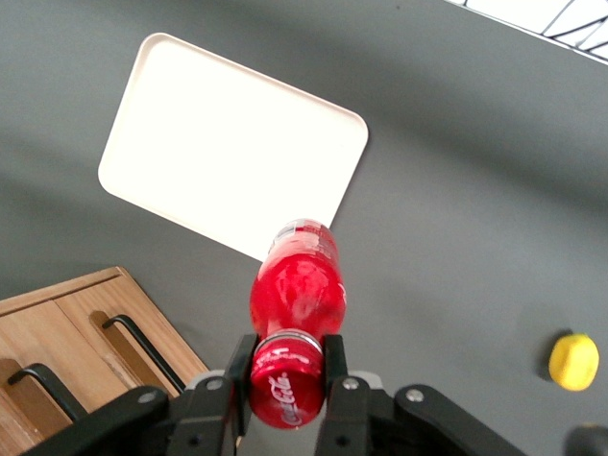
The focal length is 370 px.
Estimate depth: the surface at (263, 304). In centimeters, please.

approximately 16 centimeters

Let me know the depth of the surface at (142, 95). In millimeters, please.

approximately 575 millimeters

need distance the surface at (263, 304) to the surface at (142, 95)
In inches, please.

approximately 21 inches

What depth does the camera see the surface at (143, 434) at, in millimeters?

approximately 98 millimeters

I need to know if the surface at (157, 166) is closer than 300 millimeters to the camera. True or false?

false

